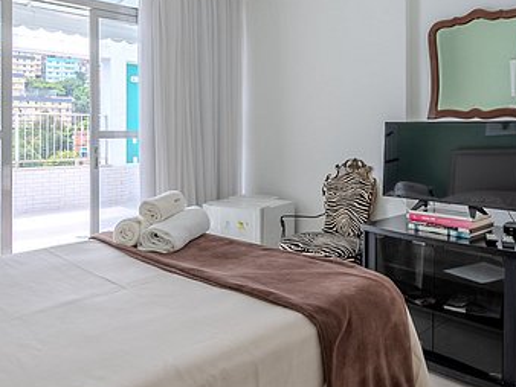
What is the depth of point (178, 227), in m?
2.146
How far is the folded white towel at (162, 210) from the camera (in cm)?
229.3
